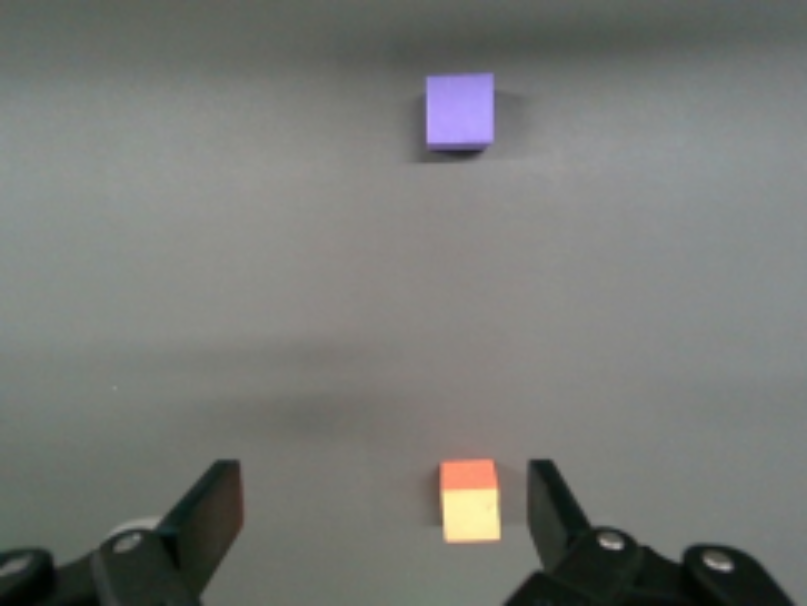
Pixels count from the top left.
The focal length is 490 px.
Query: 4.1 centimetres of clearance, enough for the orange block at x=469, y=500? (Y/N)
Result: N
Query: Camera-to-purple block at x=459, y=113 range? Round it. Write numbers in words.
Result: Forty-six centimetres
